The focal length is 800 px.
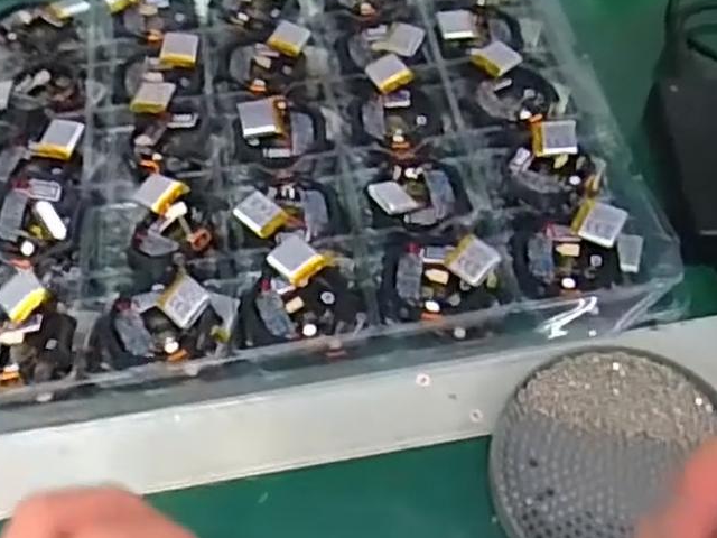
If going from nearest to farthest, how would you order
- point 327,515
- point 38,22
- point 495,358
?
point 327,515, point 495,358, point 38,22

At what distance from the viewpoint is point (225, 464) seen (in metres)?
0.365

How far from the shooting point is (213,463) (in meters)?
0.366

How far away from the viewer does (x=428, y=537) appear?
0.346 metres

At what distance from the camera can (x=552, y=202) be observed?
41.8 centimetres

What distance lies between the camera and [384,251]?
1.359 ft

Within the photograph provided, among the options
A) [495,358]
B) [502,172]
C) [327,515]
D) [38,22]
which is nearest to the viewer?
[327,515]

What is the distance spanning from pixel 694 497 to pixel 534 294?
0.206 meters

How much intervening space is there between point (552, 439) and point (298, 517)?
120mm

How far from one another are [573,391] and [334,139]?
0.641 ft

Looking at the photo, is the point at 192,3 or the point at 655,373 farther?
the point at 192,3

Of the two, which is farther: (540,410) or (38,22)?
(38,22)

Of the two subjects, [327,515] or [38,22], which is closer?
[327,515]

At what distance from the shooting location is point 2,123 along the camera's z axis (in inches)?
18.52

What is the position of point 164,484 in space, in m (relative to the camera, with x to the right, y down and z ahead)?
(-0.086, 0.096, 0.357)

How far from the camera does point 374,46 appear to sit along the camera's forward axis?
0.497 meters

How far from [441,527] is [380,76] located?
10.30 inches

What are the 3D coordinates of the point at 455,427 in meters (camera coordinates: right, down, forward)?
(0.046, 0.075, 0.377)

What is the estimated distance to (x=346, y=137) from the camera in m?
0.461

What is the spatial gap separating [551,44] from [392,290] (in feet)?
0.700

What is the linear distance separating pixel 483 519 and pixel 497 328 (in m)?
0.096

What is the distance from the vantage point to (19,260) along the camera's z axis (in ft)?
1.362

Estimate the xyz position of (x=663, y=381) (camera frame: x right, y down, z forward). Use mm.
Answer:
(141, 52, 368)
